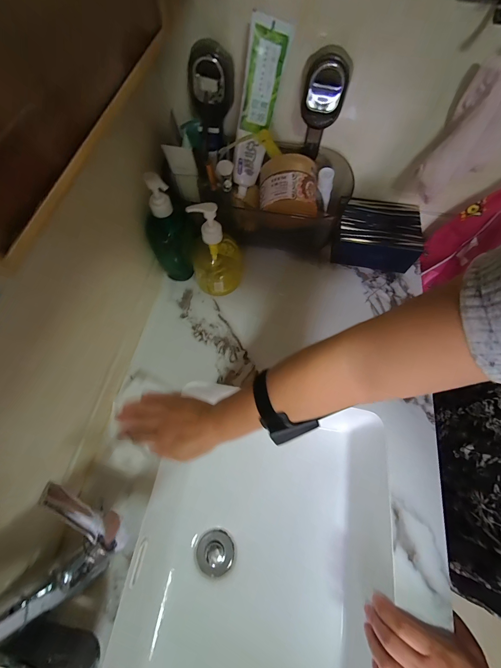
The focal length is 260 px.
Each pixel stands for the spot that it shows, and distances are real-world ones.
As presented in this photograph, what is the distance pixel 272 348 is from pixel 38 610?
1.402 feet

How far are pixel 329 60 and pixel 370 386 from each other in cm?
40.6

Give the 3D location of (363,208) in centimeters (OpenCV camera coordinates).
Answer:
(22.3, -24.7, 51.8)

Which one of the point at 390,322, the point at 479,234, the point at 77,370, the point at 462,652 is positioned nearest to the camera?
the point at 390,322

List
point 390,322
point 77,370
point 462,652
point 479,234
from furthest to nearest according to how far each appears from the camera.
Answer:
point 479,234, point 77,370, point 462,652, point 390,322

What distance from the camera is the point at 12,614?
22.2cm

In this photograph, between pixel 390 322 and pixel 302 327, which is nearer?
pixel 390 322

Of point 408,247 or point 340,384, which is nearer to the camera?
point 340,384

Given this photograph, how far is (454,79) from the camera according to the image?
36.8cm

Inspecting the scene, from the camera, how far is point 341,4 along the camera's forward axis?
0.311 metres

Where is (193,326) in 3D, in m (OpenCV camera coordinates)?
(-0.103, -0.014, 0.473)

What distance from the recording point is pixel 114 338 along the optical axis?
481mm

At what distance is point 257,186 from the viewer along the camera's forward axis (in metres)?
0.474

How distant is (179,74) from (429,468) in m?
0.698

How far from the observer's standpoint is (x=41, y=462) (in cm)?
34.4

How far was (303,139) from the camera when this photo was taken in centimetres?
45.0

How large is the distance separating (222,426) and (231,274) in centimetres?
27.5

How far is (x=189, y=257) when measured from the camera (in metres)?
0.477

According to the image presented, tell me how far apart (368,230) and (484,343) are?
1.259 feet

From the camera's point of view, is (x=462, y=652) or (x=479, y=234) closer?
(x=462, y=652)

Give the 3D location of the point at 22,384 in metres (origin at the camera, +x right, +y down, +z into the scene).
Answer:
(-0.338, 0.075, 0.390)

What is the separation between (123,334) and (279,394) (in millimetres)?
334

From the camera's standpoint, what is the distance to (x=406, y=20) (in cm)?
31.8
